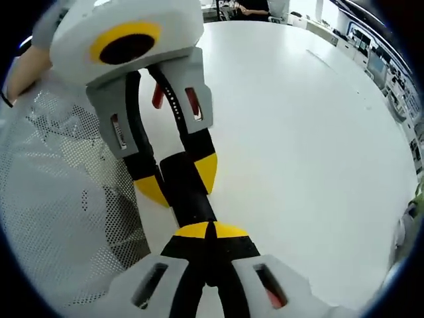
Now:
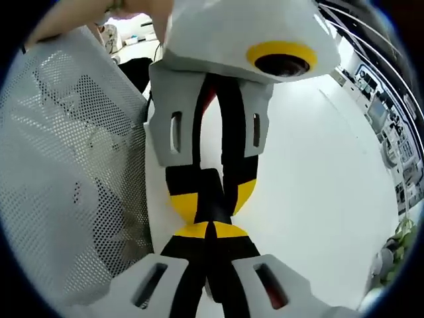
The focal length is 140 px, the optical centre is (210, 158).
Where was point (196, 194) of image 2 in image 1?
[153, 177]
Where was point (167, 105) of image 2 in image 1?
[105, 113]
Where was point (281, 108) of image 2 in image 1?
[261, 76]
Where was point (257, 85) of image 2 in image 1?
[178, 60]
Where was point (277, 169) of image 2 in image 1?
[261, 138]
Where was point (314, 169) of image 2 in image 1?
[308, 131]
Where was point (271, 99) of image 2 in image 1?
[249, 69]
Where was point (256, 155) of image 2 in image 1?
[204, 129]
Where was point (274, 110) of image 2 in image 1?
[253, 79]
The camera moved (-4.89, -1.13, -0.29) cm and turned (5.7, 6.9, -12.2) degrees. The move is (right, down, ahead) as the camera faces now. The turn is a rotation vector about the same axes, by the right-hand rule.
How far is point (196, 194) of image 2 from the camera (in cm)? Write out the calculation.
In image 1: (153, 177)
Lens distortion: small
With the camera's turn undone = (153, 177) rotated by (-5.7, -6.9, 12.2) degrees = (127, 178)
Shift in x = 127 - 196 = -69 px
Pixels from centre = 127 - 210 = -83 px
Depth = (focal length · move right - pixels from centre · move ahead) / shift = (140 · (-4.89) - (-83) · (-0.29)) / (-69) = (-684.6 - 24.07) / (-69) = -708.67 / (-69) = 10.3 cm
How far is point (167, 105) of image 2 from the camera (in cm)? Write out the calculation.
In image 1: (105, 113)
Lens distortion: too large to triangulate
Depth by eye ≈ 6.9 cm
